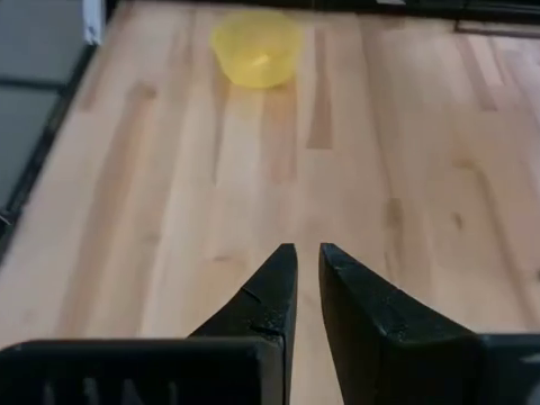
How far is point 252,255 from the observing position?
35.3 centimetres

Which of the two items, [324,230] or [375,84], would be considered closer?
[324,230]

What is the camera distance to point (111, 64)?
492 mm

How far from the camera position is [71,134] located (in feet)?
1.395

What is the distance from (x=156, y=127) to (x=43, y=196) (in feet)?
0.459

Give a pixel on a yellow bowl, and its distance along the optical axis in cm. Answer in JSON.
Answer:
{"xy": [254, 47], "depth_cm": 49.6}

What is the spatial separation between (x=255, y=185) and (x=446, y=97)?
28.8cm

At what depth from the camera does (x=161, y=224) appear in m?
0.368

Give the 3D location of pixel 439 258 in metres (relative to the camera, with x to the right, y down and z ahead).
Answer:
(0.166, 0.055, 0.355)

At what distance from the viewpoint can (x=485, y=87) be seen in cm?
49.1

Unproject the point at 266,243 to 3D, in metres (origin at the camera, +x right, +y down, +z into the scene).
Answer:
(-0.004, 0.040, 0.359)

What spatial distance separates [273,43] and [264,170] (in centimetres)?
20.1

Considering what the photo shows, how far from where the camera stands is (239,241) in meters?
0.360

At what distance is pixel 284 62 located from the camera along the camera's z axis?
1.527ft

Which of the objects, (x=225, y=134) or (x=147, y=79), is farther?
(x=147, y=79)

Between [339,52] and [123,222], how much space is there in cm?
37.1

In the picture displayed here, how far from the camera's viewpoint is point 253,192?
39.0 cm

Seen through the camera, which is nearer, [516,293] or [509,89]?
[516,293]
